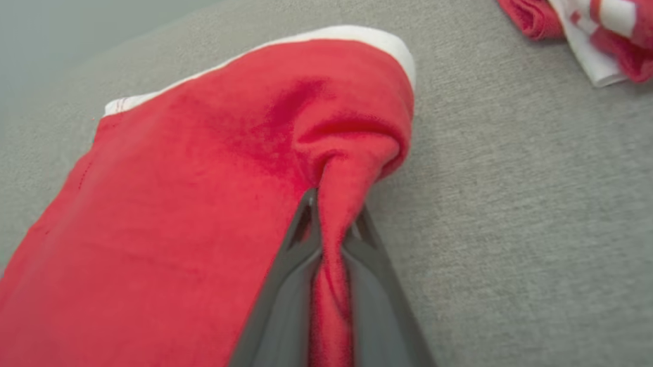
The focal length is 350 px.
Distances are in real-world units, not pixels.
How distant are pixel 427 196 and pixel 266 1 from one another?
22.0 cm

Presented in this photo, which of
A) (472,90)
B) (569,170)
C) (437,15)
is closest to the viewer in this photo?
(569,170)

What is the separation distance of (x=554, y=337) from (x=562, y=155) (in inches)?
2.47

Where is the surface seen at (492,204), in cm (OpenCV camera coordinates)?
(5.9, 0.8, 12.5)

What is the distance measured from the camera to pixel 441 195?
132 millimetres

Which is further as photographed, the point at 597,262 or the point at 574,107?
the point at 574,107

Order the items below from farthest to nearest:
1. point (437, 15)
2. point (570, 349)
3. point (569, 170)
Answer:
point (437, 15), point (569, 170), point (570, 349)

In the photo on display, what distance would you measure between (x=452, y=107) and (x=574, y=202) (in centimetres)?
5.9

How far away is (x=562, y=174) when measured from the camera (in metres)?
0.12

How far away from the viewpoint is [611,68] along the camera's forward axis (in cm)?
13.0

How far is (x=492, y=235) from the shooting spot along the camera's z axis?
0.12 metres

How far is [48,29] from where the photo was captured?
0.60 m

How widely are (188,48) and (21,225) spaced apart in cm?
16.5

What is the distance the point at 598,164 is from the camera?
120 millimetres

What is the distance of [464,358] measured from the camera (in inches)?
4.18

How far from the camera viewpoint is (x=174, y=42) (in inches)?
11.13

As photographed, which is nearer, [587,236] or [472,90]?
[587,236]

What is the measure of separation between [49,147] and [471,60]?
29.1cm

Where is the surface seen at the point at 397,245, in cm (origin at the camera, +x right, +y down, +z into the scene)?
(2.6, 2.3, 12.8)

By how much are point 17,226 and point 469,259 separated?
0.845ft

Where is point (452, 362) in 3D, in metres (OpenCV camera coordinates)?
(0.038, 0.054, 0.107)

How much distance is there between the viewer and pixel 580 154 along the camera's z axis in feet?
0.41

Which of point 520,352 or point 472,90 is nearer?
point 520,352
